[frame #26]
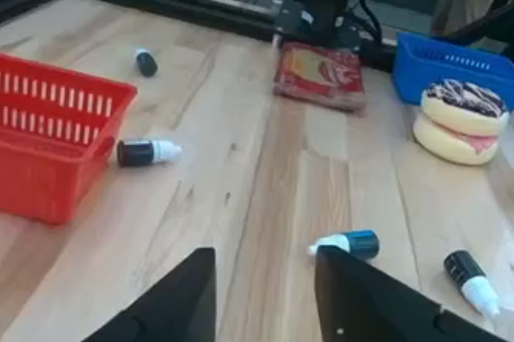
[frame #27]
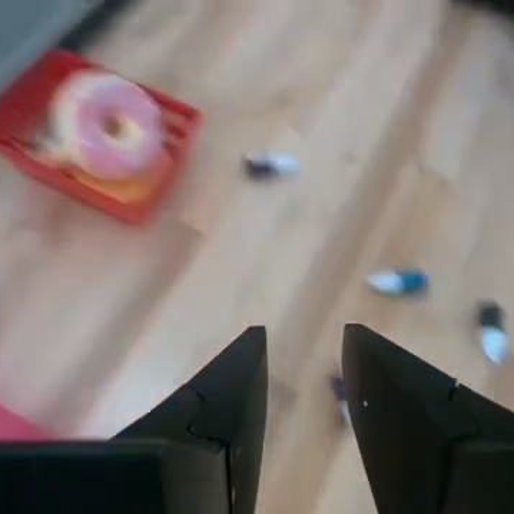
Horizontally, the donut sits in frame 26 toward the right.
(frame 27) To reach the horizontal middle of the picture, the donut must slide right.
